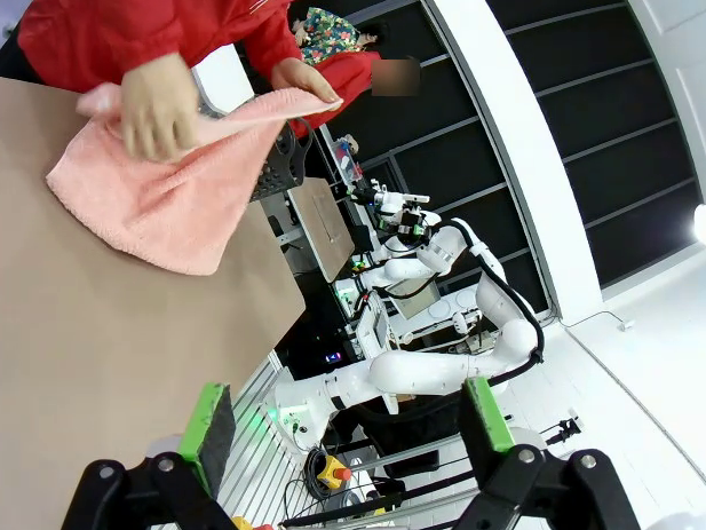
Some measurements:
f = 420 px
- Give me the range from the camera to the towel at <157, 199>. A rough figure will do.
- Around 0.6 metres.
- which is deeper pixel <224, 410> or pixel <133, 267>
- Pixel <133, 267>.
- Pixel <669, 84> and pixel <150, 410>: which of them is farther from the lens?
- Pixel <669, 84>.
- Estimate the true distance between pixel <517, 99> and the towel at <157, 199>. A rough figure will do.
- Around 4.3 metres.
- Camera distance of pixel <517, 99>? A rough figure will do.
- Around 4.0 metres.
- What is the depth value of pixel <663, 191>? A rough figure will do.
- Around 3.9 metres.
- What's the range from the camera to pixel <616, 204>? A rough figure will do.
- Around 4.1 metres.
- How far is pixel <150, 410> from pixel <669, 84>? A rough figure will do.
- Around 5.5 metres.
